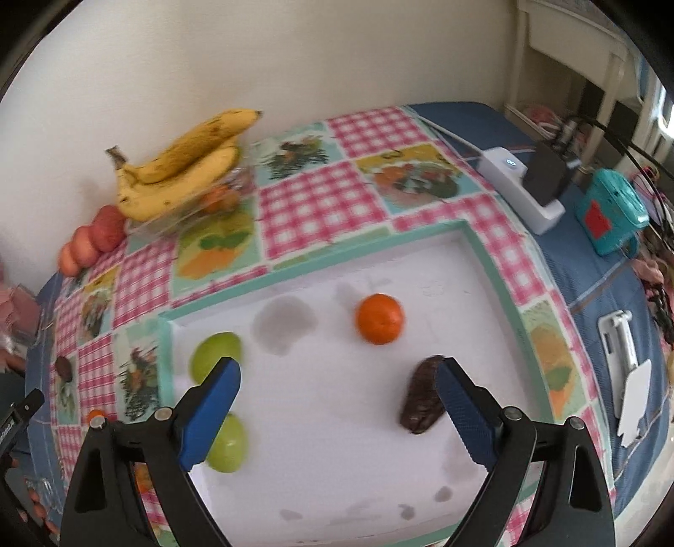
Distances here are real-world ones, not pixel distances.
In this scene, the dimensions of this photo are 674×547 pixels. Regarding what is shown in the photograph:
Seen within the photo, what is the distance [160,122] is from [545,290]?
52.3 centimetres

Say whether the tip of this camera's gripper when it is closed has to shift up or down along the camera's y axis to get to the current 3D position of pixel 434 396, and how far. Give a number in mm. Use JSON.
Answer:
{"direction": "down", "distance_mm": 29}

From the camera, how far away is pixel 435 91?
1.057 ft

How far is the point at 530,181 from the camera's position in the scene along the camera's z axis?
18.9cm

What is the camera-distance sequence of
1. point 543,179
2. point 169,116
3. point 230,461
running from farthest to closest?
point 169,116 → point 543,179 → point 230,461

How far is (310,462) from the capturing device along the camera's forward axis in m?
0.158

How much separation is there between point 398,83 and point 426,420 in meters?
0.446

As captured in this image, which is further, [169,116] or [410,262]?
[169,116]

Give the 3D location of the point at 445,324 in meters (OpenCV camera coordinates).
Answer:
(0.084, 0.027, 0.185)

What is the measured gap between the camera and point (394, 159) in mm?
278

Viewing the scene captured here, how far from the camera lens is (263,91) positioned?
0.278 metres

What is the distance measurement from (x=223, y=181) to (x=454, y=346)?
261 mm

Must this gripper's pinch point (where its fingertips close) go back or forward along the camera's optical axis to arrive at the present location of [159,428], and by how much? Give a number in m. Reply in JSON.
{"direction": "back", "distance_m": 0.072}

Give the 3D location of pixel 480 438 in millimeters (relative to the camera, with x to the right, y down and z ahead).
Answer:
(46, 48, 63)

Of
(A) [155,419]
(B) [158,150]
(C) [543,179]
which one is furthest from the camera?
(B) [158,150]

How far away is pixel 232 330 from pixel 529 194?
0.320m

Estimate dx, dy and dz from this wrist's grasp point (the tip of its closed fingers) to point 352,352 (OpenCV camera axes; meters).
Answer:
(0.011, 0.011, 0.059)

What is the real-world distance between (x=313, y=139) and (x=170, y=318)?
0.292m

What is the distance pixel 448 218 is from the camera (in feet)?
0.722

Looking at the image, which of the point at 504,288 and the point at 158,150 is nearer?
the point at 504,288

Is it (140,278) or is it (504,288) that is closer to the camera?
(504,288)

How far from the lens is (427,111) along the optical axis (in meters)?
0.326

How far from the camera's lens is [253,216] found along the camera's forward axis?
266mm

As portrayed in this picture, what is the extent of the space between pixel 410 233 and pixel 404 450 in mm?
163

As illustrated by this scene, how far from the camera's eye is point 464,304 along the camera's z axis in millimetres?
188

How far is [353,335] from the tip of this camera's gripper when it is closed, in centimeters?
6.6

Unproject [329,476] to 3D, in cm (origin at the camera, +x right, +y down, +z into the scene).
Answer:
(-0.4, 13.5, 15.2)
